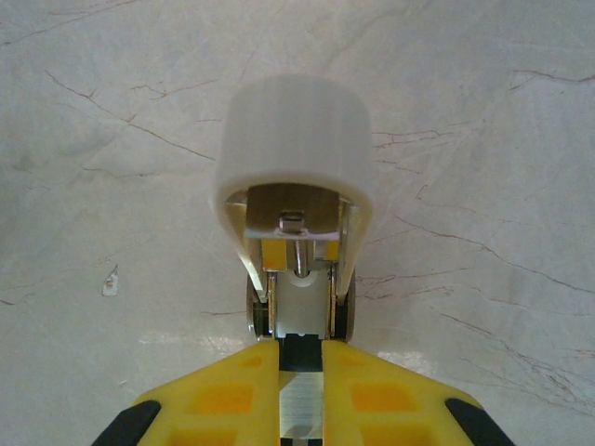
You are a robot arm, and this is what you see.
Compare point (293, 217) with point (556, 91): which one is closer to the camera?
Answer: Point (293, 217)
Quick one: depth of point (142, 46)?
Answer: 11.0 centimeters
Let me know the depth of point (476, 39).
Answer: 10.2 centimeters
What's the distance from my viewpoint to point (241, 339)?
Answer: 11.9 centimeters
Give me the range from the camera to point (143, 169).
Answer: 11.5 centimeters
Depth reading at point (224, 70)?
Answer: 10.9 centimeters
